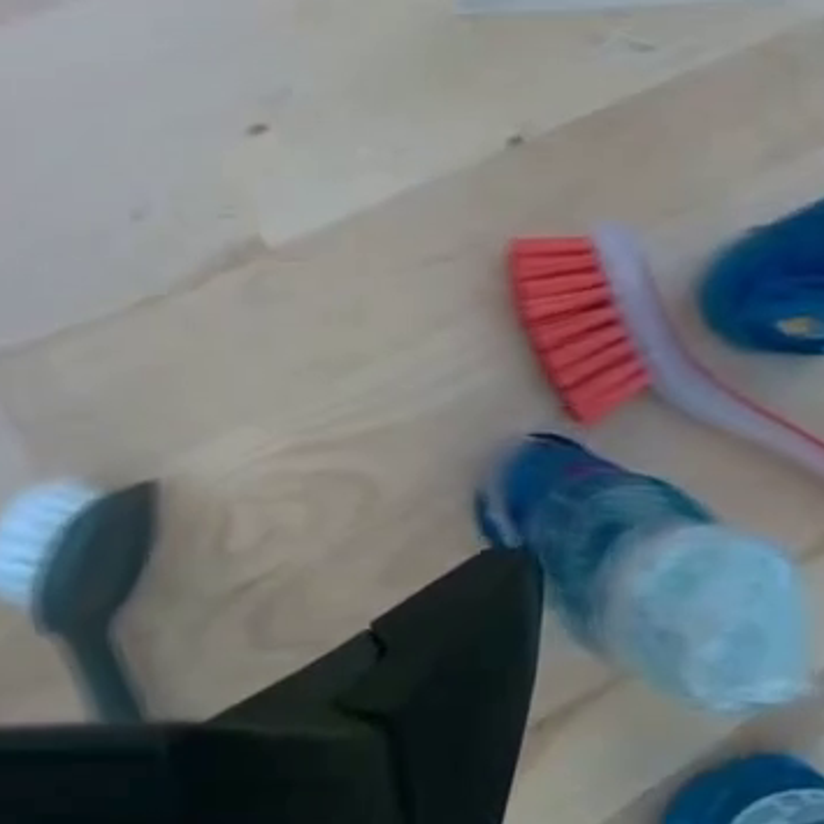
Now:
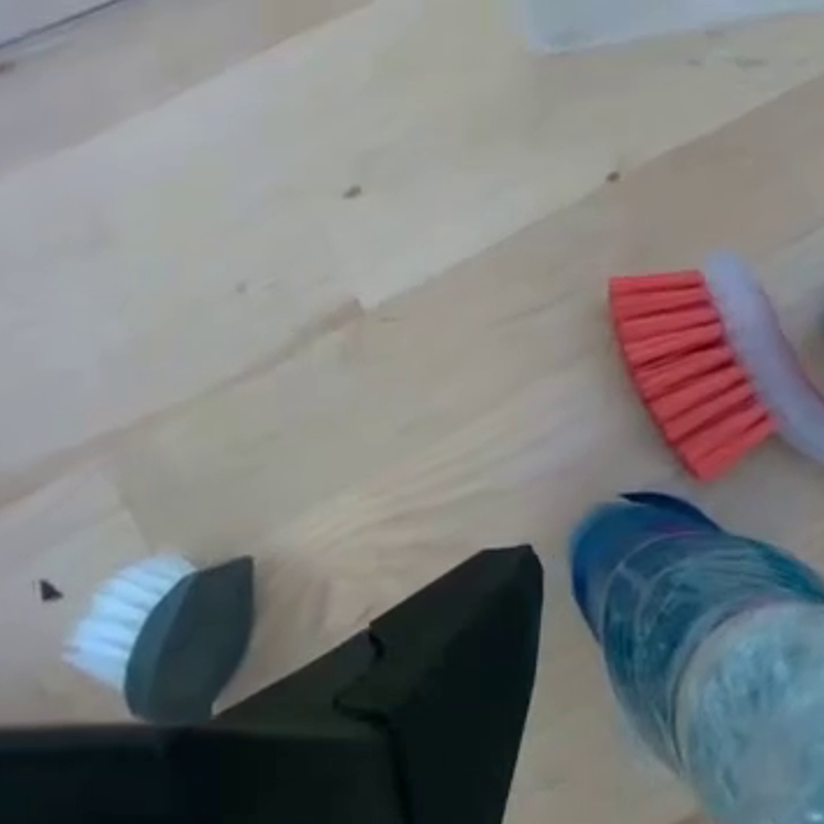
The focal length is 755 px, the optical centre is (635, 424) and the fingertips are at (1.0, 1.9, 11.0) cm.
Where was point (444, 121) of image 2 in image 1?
[354, 69]
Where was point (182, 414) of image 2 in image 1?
[73, 338]
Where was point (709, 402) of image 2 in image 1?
[595, 356]
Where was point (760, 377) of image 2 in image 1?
[639, 336]
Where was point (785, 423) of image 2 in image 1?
[659, 377]
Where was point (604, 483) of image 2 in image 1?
[499, 422]
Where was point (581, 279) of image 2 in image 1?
[482, 235]
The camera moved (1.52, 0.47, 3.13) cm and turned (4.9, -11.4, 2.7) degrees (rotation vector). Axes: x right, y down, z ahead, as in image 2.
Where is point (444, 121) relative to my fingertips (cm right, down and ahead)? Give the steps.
In image 1: (354, 69)
Lens distortion: small
With the camera's turn undone = (354, 69) rotated by (-4.9, 11.4, -2.7) degrees = (508, 170)
Disparity in x = 508 - 444 = 64 px
Pixels from centre = 508 - 635 = -127 px
Depth = (focal length * move right - pixels from centre * move ahead) / disparity = (755 * 1.52 - (-127) * 3.13) / 64 = (1147.6 - (-397.51)) / 64 = 1545.11 / 64 = 24.1 cm
Right of the camera = (x - centre x) * depth / focal length = (444 - 635) * 24.1 / 755 = -6.1 cm
Down from the camera = (y - centre y) * depth / focal length = (121 - 424) * 24.1 / 755 = -9.7 cm
From the fingertips = (right, down, depth) - fingertips = (-6.1, -9.7, 24.1) - (1.0, 1.9, 11.0) = (-7.1, -11.6, 13.1) cm
Between the fingers? no
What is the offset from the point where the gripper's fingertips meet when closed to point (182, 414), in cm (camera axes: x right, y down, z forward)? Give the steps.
In image 1: (73, 338)
Lens distortion: small
With the camera's turn undone = (73, 338) rotated by (-4.9, 11.4, -2.7) degrees = (279, 429)
Disparity in x = 279 - 182 = 97 px
Pixels from centre = 279 - 635 = -356 px
Depth = (focal length * move right - pixels from centre * move ahead) / disparity = (755 * 1.52 - (-356) * 3.13) / 97 = (1147.6 - (-1114.28)) / 97 = 2261.88 / 97 = 23.3 cm
Right of the camera = (x - centre x) * depth / focal length = (182 - 635) * 23.3 / 755 = -14.0 cm
Down from the camera = (y - centre y) * depth / focal length = (414 - 424) * 23.3 / 755 = -0.3 cm
From the fingertips = (right, down, depth) - fingertips = (-14.0, -0.3, 23.3) - (1.0, 1.9, 11.0) = (-15.0, -2.2, 12.3) cm
Between the fingers? no
